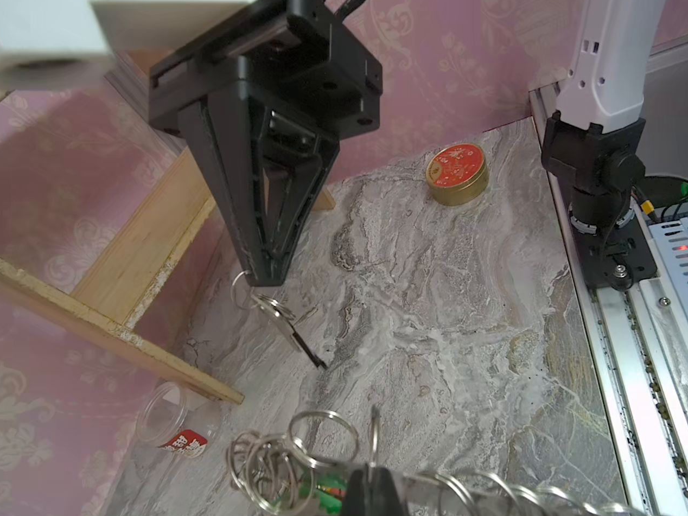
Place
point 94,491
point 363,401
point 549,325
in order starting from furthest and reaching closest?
1. point 94,491
2. point 363,401
3. point 549,325

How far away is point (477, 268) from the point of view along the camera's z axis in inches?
19.75

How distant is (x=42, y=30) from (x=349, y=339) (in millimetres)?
477

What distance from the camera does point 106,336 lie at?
0.451 m

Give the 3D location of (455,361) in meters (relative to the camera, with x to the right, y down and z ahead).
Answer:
(0.139, 0.121, 0.438)

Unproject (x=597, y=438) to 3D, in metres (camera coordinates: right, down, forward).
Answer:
(0.243, 0.162, 0.323)

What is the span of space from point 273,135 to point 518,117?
0.669 m

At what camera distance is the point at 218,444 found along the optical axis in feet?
1.797

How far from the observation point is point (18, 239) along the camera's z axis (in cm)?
59.9

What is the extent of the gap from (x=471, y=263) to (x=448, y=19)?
0.382m

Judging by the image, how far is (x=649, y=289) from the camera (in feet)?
1.223

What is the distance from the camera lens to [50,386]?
0.590m

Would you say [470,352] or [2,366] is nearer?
[470,352]

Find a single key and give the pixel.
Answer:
(287, 325)

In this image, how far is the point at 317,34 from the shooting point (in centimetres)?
14.7

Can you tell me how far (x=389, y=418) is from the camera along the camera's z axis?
0.439 metres

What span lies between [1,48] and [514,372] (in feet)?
1.446

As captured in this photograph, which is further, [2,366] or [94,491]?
[94,491]
